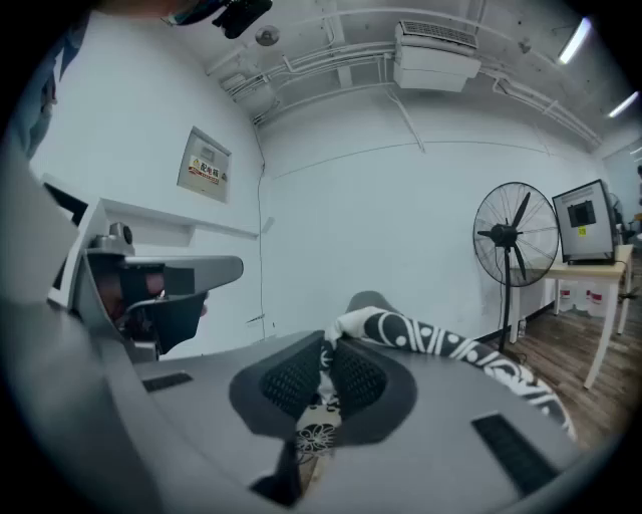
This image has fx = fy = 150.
Question: Quick one: depth of pixel (x=299, y=288)? Roughly is fine.
Answer: About 1.5 m.

Question: How far off is pixel (x=322, y=307) from whoever took this picture? Roughly is fine.
Answer: About 1.4 m.

Question: Does pixel (x=362, y=278) sit beyond the 0.6 m mark from the camera?
Answer: Yes.

